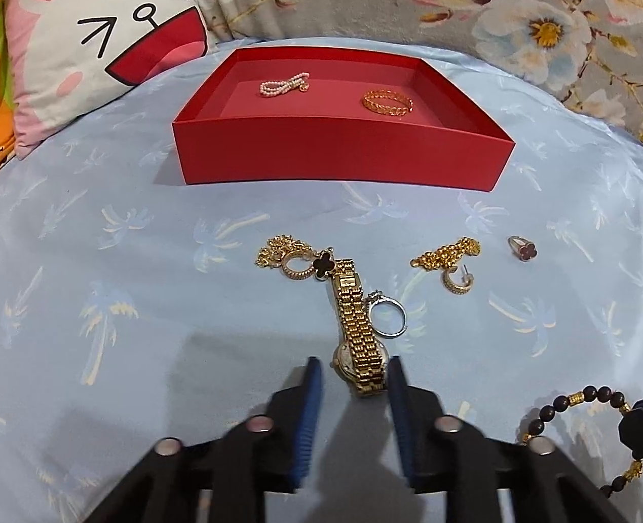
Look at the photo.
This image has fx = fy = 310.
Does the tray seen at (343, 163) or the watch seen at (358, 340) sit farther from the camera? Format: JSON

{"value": "tray"}

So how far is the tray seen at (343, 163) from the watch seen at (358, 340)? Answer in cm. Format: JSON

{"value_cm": 12.5}

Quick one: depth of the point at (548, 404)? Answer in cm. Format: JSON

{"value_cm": 11.5}

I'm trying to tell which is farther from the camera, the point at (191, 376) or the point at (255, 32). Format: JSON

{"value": "point at (255, 32)"}

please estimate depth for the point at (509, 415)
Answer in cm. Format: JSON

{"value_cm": 11.3}

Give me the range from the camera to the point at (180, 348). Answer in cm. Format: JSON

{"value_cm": 12.9}

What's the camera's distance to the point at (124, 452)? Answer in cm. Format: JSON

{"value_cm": 9.5}

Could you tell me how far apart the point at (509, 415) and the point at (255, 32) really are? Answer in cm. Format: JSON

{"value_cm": 64.7}

